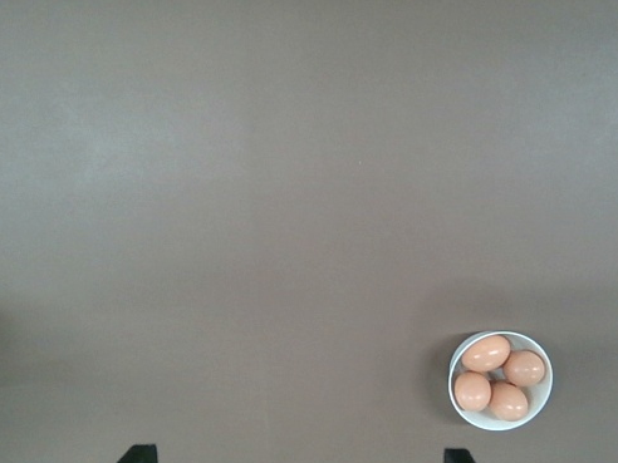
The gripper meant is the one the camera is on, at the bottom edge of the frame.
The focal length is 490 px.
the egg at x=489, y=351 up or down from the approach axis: down
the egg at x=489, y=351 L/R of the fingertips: right
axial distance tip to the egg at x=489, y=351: 380 millimeters
